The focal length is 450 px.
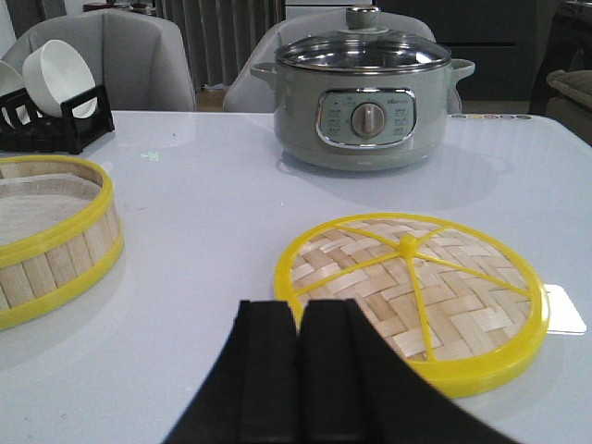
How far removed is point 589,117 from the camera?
1.33 meters

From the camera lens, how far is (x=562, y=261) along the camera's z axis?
1.422ft

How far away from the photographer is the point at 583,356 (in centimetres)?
32.9

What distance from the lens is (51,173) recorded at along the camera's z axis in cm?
50.5

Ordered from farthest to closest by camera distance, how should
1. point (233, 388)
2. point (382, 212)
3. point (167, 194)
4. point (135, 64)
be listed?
point (135, 64)
point (167, 194)
point (382, 212)
point (233, 388)

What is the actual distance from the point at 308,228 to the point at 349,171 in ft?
0.52

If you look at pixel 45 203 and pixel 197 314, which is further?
pixel 45 203

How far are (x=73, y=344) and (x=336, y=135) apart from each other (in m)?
0.36

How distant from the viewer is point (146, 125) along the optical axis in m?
0.81

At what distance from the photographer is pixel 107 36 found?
1.01 metres

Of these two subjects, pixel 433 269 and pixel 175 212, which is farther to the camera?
pixel 175 212

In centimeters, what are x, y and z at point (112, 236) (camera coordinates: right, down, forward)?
(-17.2, 2.4, 43.6)

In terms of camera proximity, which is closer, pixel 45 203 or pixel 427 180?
pixel 45 203

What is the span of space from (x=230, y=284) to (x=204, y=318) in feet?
0.16

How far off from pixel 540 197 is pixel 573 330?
238 millimetres

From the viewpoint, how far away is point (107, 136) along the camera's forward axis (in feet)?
2.49

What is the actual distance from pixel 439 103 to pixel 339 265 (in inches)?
12.44

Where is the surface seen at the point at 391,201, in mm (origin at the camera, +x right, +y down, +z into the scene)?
(118, -12, 543)

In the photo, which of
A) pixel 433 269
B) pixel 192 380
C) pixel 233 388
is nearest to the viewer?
pixel 233 388

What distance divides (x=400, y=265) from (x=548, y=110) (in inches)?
57.97

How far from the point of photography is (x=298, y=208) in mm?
531

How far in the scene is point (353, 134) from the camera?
21.71 inches

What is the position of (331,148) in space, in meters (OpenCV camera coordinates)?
(0.049, -0.079, 0.572)
